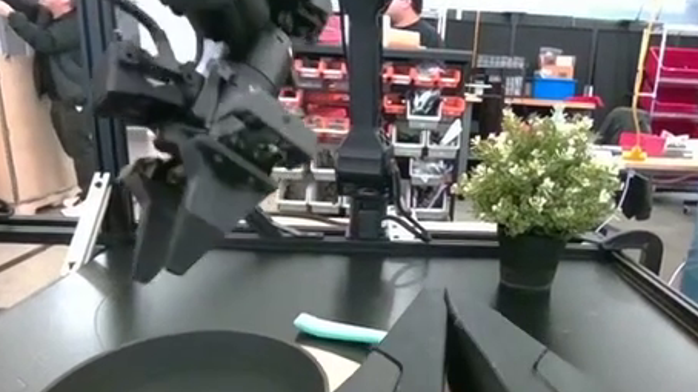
<question>farther from camera: the surface at (248, 145) than the surface at (320, 65)? Answer yes or no.</question>
<answer>No</answer>
<question>farther from camera: the surface at (452, 89) than the surface at (39, 225)? Answer yes or no.</question>
<answer>Yes</answer>
<question>farther from camera: the surface at (214, 274) than the surface at (472, 103)? Answer yes or no.</question>
<answer>No</answer>
<question>How far is the surface at (672, 57) from me, looking through this camera? A rough figure will do.</question>
<answer>The depth is 3.4 metres.</answer>
<question>In three-dimensional space, how far apart are the surface at (452, 89) and the surface at (248, 145)? A rough figure will do.</question>
<answer>2.1 metres or so.</answer>
<question>Find the distance between the surface at (672, 57) and the surface at (320, 65). A rough figure will do.</question>
<answer>Around 2.7 metres, point to point.</answer>
